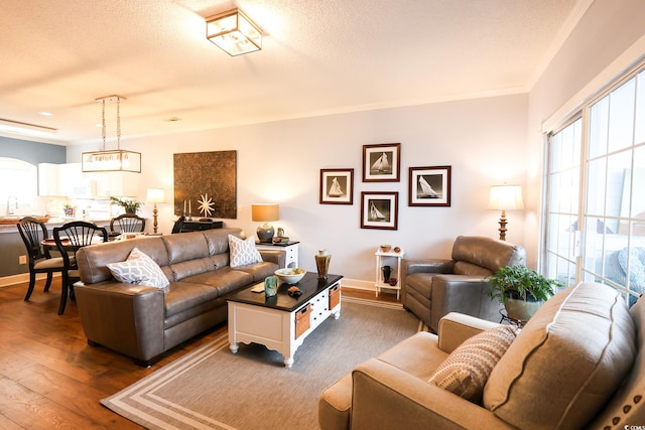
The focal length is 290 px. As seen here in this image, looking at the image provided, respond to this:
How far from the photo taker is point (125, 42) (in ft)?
8.38

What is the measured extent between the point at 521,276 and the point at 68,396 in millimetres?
3151

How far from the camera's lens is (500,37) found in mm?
2471

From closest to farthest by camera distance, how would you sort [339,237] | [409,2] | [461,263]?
[409,2] → [461,263] → [339,237]

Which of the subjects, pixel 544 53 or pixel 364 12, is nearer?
pixel 364 12

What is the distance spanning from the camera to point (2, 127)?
529cm

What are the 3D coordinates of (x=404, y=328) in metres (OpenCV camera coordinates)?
(0.84, 1.17, 3.00)

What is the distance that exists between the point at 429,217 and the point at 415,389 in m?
3.22

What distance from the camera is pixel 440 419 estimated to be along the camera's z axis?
0.95 metres

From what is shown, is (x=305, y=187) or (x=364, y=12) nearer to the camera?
(x=364, y=12)

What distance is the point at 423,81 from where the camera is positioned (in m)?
3.38

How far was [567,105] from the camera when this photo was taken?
2266 mm

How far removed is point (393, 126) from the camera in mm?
4141

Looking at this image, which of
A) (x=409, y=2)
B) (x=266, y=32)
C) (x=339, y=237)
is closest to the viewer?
(x=409, y=2)

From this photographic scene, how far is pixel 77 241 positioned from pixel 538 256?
17.2 feet

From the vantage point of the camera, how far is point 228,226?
535cm

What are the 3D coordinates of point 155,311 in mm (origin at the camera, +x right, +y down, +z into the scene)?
(-1305, 757, 2293)

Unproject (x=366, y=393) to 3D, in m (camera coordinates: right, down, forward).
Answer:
(0.17, 0.69, 1.14)

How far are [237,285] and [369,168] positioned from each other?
7.92 ft

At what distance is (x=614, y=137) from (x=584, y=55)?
2.27 feet

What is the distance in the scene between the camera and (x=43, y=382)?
81.8 inches

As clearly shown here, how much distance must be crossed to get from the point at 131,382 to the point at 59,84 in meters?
3.54

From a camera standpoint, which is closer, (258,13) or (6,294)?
(258,13)
